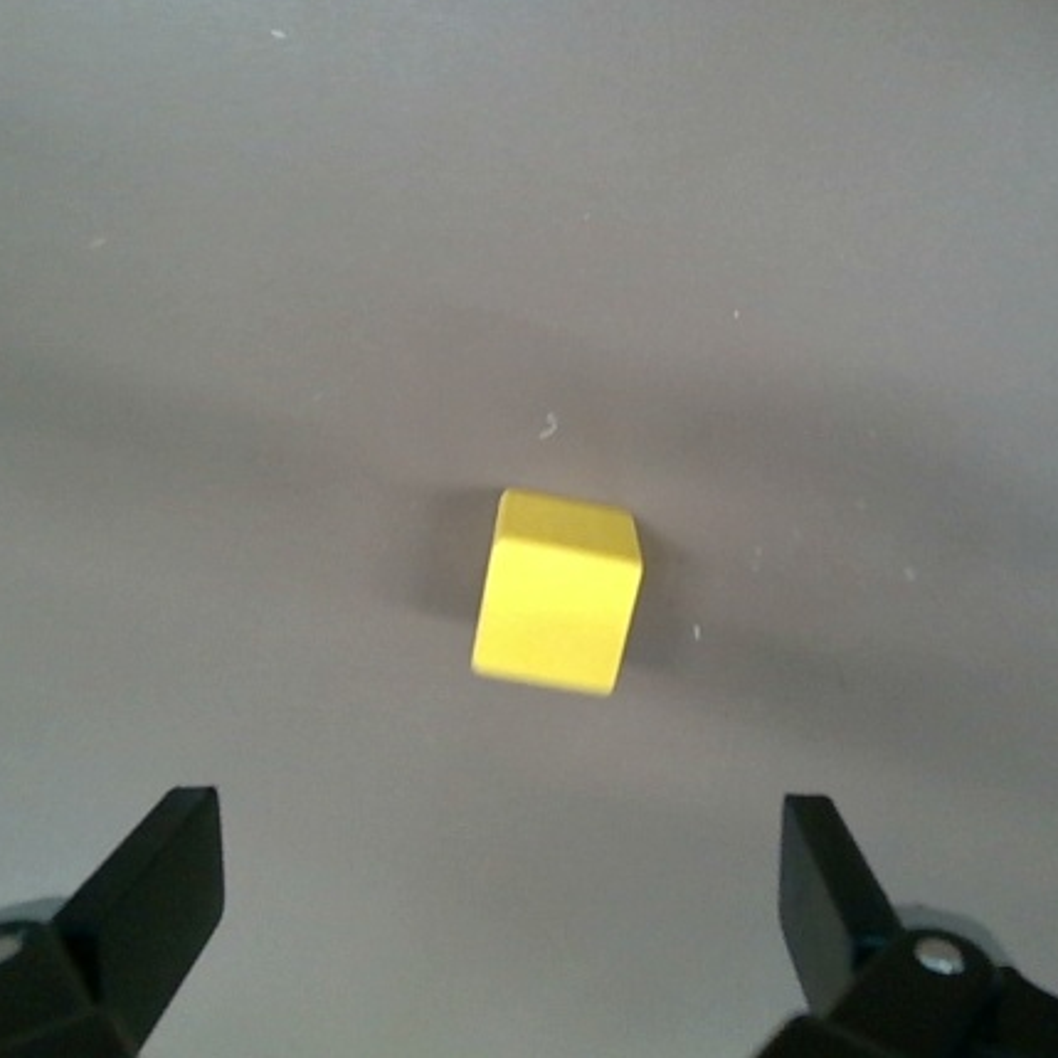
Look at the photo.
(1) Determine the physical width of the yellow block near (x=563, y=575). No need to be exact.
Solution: 0.05 meters
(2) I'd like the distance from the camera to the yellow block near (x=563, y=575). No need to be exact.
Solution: 0.31 meters
